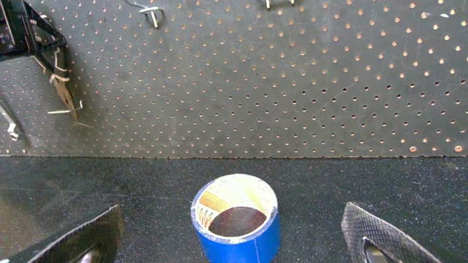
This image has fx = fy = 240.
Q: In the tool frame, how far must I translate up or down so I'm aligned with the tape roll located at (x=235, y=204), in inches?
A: 5.8 down
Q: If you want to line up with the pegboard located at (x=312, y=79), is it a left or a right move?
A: right
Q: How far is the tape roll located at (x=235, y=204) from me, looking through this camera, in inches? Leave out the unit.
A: 11.8
